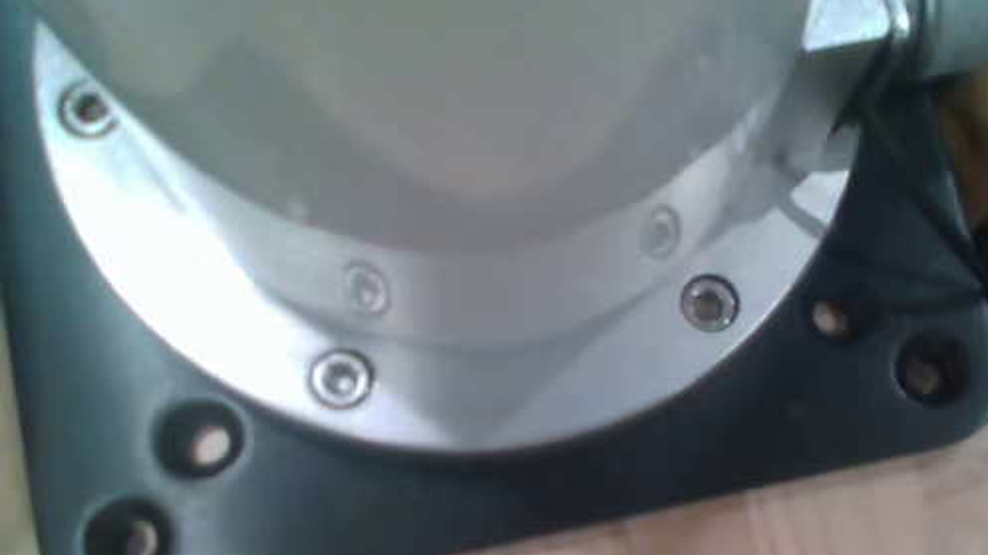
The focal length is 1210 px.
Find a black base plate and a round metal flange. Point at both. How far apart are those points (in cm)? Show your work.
Black base plate: at (311, 510), depth ~ 18.0 cm
Round metal flange: at (430, 384), depth ~ 15.3 cm
Offset across the image ~ 2.8 cm
Depth offset = 18.0 - 15.3 = 2.7 cm
Total distance = sqrt(offset across the image**2 + depth offset**2) = sqrt(2.8**2 + 2.7**2) = 3.9 cm
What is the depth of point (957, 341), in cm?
19.8
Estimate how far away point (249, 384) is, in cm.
16.7
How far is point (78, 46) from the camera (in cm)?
7.7
